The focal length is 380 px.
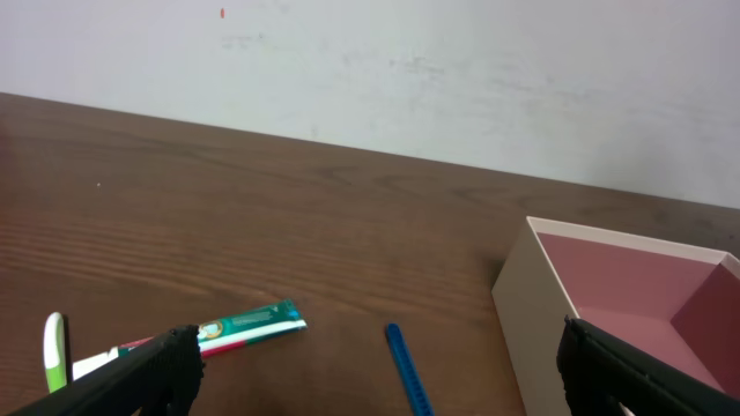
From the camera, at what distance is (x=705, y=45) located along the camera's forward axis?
1.741ft

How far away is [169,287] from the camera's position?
1.005 feet

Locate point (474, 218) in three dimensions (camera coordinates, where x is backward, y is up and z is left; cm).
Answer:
(-48.6, -1.2, -13.0)

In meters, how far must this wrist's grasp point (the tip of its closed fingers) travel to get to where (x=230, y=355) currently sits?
0.209

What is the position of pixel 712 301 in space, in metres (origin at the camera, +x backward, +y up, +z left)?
(-0.331, -0.082, -0.301)

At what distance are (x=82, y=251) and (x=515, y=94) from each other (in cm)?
56.6

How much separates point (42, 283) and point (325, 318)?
220mm

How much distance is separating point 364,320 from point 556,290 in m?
0.149

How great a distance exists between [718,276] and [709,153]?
1.375 ft

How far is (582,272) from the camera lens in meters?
0.350

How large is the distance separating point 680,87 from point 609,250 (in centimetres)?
40.6

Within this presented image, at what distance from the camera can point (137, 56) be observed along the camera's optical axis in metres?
0.528

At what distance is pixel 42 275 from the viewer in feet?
0.960

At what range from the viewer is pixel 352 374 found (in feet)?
0.881

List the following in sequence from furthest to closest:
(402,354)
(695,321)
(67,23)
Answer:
(67,23)
(695,321)
(402,354)

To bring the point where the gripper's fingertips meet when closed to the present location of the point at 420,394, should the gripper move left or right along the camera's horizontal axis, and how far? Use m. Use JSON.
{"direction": "right", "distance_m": 0.033}

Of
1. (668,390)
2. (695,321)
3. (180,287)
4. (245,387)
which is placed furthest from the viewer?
(695,321)

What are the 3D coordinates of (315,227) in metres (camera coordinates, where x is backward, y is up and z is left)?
(-0.411, -0.019, 0.064)

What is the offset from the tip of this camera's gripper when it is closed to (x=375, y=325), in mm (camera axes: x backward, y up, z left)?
(-216, -62, -2)

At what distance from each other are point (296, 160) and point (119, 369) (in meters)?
0.482

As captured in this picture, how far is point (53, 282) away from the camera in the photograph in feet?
0.950

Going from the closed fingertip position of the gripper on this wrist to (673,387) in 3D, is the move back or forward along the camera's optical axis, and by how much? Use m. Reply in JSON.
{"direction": "back", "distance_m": 0.034}

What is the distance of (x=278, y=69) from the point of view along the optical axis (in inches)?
21.33

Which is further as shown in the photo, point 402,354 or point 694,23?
point 694,23

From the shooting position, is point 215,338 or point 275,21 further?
point 275,21

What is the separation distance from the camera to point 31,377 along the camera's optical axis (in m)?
0.229

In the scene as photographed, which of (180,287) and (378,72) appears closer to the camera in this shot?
(180,287)
